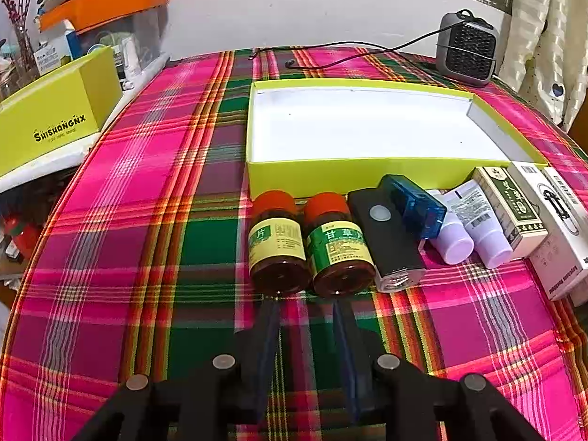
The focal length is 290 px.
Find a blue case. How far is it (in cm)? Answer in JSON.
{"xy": [418, 205], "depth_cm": 16.4}
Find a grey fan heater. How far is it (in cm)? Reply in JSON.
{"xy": [467, 45], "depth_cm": 38.2}
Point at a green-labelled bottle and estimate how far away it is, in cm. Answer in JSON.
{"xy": [339, 249], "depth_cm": 14.2}
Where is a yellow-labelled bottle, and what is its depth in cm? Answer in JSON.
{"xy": [276, 247], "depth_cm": 14.0}
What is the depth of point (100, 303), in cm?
14.7
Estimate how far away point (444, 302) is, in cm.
15.4
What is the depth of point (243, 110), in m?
0.300
